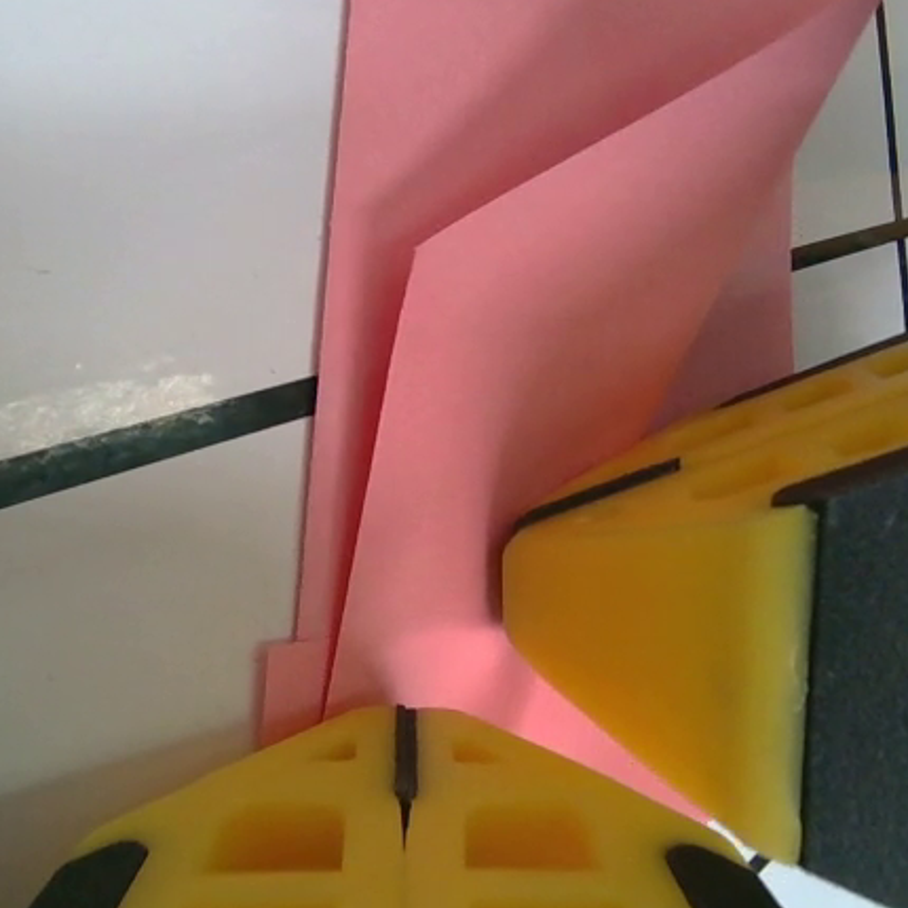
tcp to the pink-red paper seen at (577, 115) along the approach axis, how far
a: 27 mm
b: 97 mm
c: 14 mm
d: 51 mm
d: 51 mm
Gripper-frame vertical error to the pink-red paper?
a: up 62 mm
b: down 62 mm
a: up 62 mm
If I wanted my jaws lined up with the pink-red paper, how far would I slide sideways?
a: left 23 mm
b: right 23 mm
b: right 23 mm
